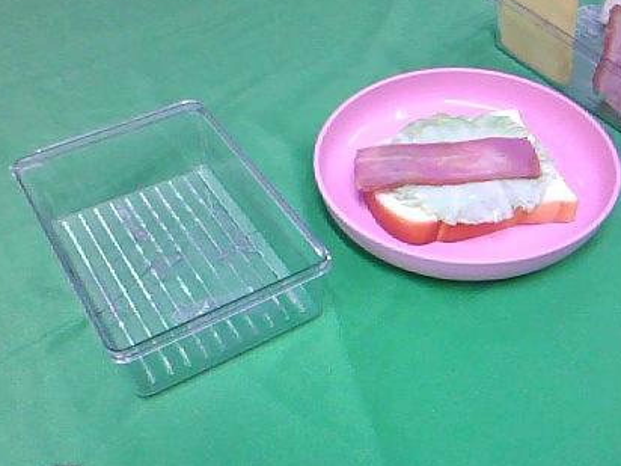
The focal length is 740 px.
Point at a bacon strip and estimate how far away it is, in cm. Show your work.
Position in the image: (388, 166)
Opposite edges: (356, 169), (535, 154)
Apparent span = √((535 - 356)² + (169 - 154)²) = 180 px
Actual span ≈ 12.4 cm
Distance from the camera = focal length × actual span / apparent span = 740 × 12.4 / 180 = 51.0 cm
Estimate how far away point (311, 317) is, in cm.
46.0
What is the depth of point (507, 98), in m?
0.577
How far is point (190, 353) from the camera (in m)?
0.422
